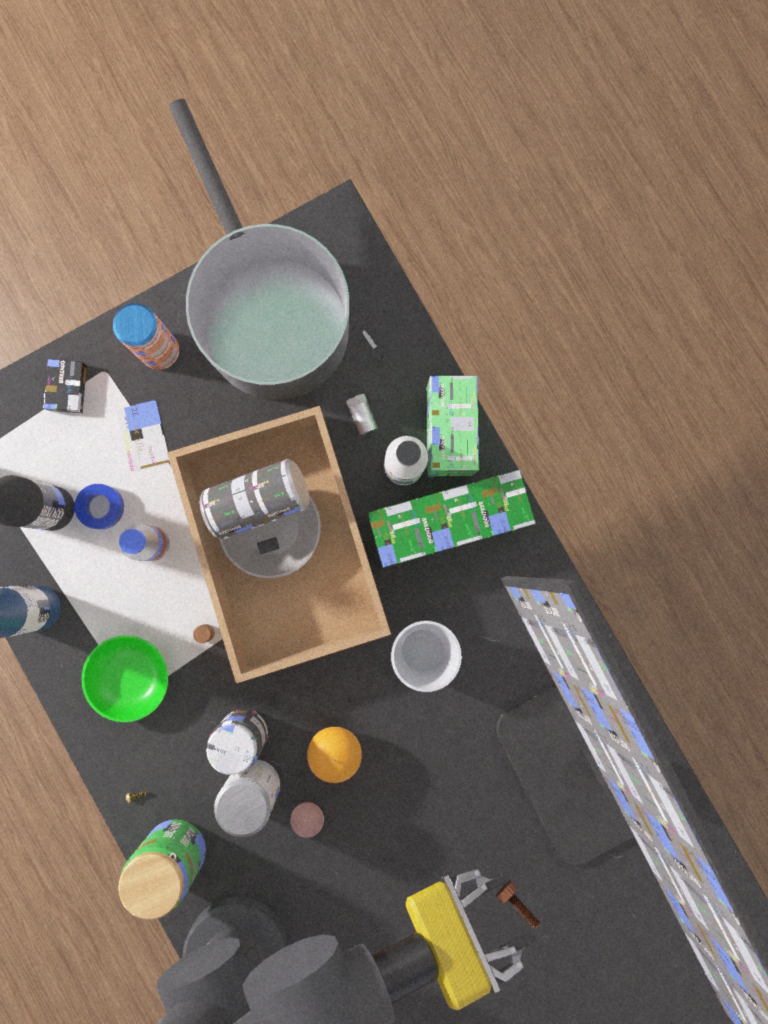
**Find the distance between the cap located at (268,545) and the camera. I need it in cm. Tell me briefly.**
Depth: 116.5 cm.

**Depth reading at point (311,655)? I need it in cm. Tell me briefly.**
Around 110.6 cm.

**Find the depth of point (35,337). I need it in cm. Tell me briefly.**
It's roughly 200.0 cm from the lens.

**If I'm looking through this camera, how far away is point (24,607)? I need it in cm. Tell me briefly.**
Depth: 105.5 cm.

